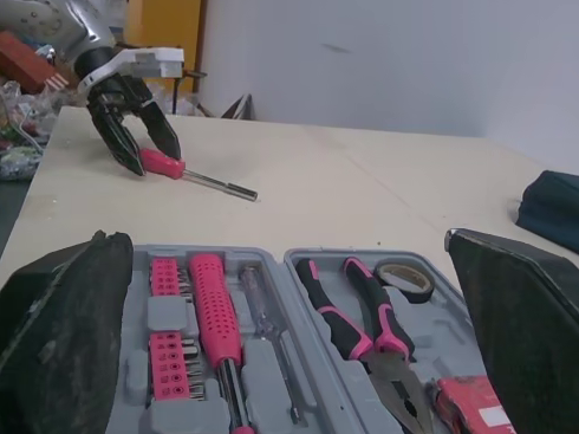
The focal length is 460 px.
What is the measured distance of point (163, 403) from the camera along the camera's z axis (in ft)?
0.701

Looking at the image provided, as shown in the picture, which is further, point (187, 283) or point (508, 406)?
point (187, 283)

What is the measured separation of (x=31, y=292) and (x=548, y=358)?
7.5cm

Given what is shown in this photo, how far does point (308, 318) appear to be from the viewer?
0.287 metres

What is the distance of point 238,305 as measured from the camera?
0.295m

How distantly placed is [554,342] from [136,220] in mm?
369

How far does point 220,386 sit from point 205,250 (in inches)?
4.52

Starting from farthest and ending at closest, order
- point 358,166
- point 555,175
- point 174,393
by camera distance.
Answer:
point 358,166 → point 555,175 → point 174,393

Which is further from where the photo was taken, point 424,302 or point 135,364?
point 424,302

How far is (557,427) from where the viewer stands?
69 millimetres

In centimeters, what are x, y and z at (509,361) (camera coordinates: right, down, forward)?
(3.7, 2.4, 8.1)

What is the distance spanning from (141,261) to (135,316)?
54 mm

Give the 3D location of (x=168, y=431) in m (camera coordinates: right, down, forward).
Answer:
(-0.053, 0.092, 0.200)

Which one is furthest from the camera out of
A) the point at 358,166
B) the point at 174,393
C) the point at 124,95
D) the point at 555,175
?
the point at 358,166

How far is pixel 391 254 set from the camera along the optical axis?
1.259 feet

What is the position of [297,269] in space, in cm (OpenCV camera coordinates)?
(0.5, 3.8, 34.7)

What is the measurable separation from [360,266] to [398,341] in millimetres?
76

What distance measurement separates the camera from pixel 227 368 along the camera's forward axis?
24.1 cm

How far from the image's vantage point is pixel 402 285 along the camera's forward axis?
13.88 inches

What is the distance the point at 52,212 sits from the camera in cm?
38.1

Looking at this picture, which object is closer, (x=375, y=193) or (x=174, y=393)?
(x=174, y=393)

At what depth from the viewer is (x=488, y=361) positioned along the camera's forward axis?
0.289 ft
